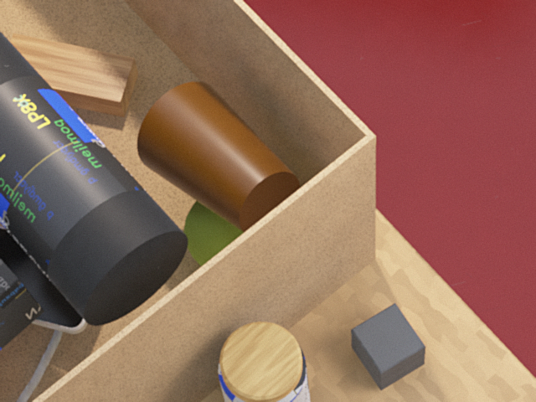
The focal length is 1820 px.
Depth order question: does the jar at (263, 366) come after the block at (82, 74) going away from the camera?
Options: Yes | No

No

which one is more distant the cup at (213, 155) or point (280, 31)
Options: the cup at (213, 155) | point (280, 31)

point (280, 31)

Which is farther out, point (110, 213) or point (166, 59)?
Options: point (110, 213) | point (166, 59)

point (166, 59)

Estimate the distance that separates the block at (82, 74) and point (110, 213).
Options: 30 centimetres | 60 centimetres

30 centimetres

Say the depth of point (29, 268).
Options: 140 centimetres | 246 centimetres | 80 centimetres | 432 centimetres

140 centimetres

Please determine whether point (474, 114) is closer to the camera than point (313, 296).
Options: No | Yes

No

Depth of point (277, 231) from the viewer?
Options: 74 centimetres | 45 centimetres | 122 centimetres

122 centimetres

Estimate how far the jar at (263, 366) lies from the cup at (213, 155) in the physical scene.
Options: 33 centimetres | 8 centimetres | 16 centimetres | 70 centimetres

16 centimetres

